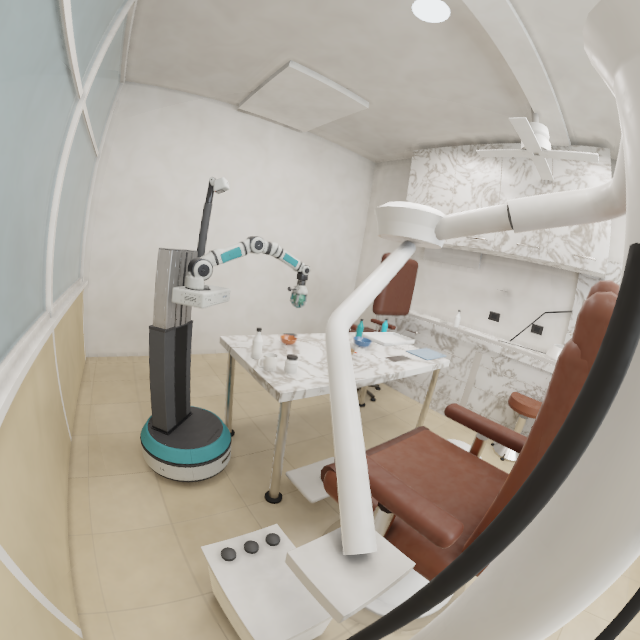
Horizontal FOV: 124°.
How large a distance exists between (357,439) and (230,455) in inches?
60.59

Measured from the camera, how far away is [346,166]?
13.530 feet

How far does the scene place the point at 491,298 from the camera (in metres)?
3.05

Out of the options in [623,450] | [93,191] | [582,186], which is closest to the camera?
[623,450]

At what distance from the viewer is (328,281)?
4.51 m

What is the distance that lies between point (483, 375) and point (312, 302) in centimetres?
265.1

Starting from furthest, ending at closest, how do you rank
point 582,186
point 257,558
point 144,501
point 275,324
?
point 275,324 > point 582,186 > point 144,501 > point 257,558

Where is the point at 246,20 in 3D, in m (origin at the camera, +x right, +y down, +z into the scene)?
(-0.553, -2.254, 1.354)

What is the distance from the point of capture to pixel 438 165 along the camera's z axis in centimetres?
314.9

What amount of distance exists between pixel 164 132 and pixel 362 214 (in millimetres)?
3196

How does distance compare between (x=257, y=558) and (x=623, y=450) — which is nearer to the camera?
(x=623, y=450)

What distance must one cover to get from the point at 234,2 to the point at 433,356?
3155mm

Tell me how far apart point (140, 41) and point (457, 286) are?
4.35 metres

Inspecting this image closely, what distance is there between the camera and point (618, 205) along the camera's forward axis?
0.47m

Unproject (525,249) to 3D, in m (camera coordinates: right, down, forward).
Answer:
(2.055, -0.705, 2.405)

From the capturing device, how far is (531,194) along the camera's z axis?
2.28 metres

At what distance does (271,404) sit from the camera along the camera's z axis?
2.69 metres

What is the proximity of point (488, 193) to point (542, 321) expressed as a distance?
1.51 meters

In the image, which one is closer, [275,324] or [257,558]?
[257,558]

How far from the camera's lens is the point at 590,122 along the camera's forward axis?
1.40 meters

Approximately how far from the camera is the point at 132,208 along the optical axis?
2.61m

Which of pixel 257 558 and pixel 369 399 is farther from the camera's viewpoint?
pixel 369 399

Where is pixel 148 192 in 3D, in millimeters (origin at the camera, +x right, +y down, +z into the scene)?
(-1884, -1400, 2662)
